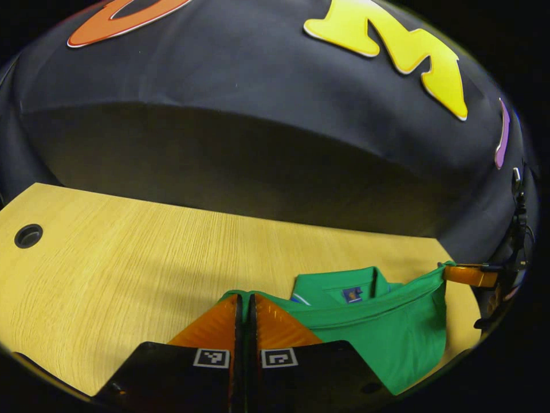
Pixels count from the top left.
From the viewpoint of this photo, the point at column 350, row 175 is 227 mm away.
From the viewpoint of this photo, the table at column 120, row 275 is 125 mm away.
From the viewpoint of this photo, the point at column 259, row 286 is 175 mm away.
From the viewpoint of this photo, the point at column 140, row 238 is 172 mm away.
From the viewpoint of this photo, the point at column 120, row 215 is 184 mm away.
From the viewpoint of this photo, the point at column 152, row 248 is 169 mm away.
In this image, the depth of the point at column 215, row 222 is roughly 231 mm.
